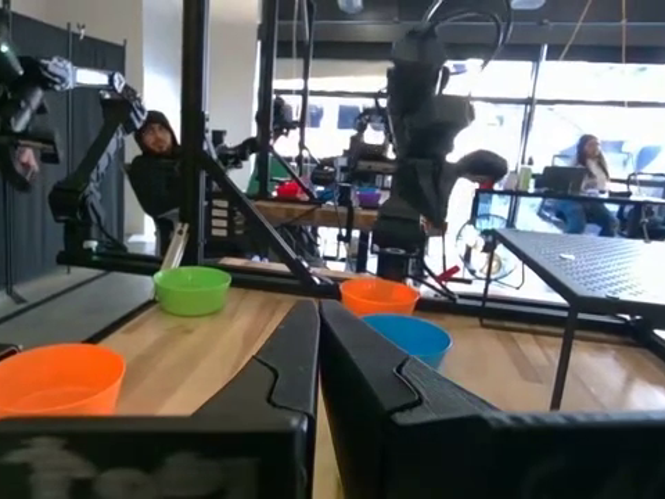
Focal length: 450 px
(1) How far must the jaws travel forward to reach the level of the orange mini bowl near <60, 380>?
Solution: 10.5 inches
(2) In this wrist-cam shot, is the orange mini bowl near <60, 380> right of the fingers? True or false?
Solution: false
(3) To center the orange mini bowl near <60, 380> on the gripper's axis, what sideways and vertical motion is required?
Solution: left: 9.1 inches and down: 8.7 inches
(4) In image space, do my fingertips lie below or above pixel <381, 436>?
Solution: above
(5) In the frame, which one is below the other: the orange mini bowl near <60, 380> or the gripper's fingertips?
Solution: the orange mini bowl near <60, 380>
